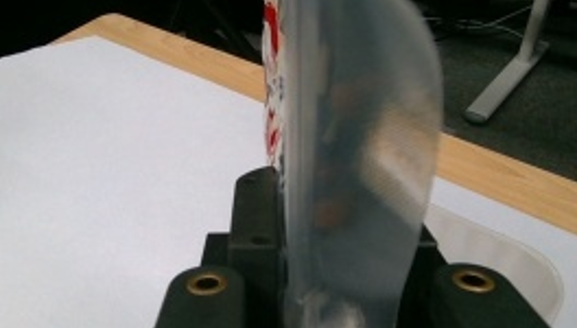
Q: Is the spot at pixel column 363, row 160 or is the spot at pixel column 451, row 110 the farther one from the camera?
A: Farther: the spot at pixel column 451, row 110
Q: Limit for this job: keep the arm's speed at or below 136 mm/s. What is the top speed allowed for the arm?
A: 136 mm/s
Q: Where along the depth axis is the spot at column 342, row 162, counting from the camera? I need it in m.
A: 0.065 meters.
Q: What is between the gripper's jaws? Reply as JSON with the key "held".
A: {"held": "a thin see-through plastic item with a red and white printed side"}
Q: what depth is the spot at pixel column 396, row 165 at
I need it in m.
A: About 0.066 meters from the camera.
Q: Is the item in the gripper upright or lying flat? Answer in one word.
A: Upright
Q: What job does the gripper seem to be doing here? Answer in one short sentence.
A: It seems to be picking up or moving a plastic item over a table.
